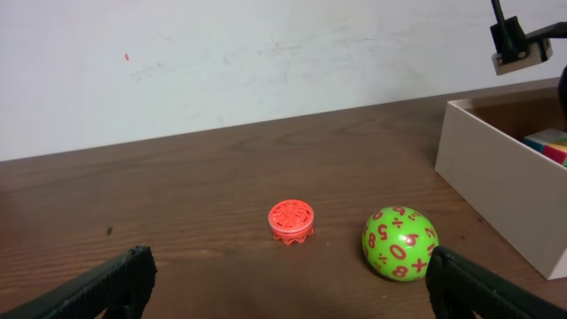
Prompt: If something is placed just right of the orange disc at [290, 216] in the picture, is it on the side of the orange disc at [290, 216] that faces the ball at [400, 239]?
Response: Yes.

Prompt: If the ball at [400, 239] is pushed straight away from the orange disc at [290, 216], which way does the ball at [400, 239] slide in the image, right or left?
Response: Right.

